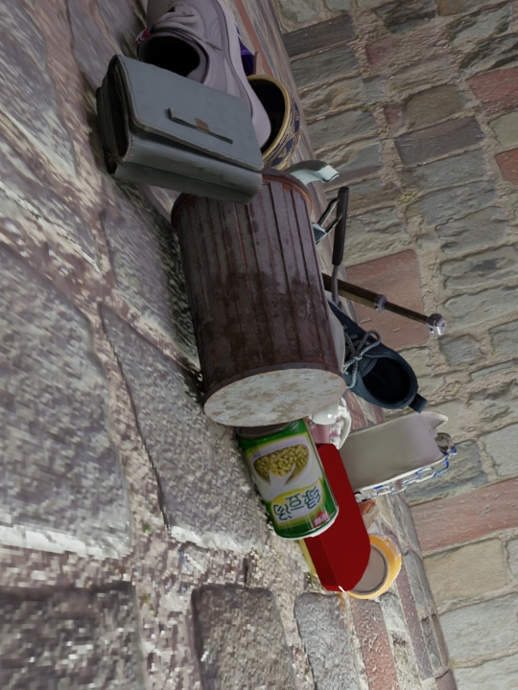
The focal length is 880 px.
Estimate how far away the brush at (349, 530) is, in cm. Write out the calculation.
Opposite edges: (317, 444), (360, 579)
Actual span parallel to the image plane ≈ 15.8 cm
Span in pixels = sqrt((360 - 317)^2 + (579 - 444)^2) = 142 px
Distance = focal length * actual span / span in pixels = 880 * 15.8 / 142 = 97.9 cm
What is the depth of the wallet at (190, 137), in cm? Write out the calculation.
Opposite edges: (95, 109), (263, 165)
Actual span parallel to the image plane ≈ 14.2 cm
Span in pixels = sqrt((263 - 95)^2 + (165 - 109)^2) = 177 px
Distance = focal length * actual span / span in pixels = 880 * 14.2 / 177 = 70.6 cm
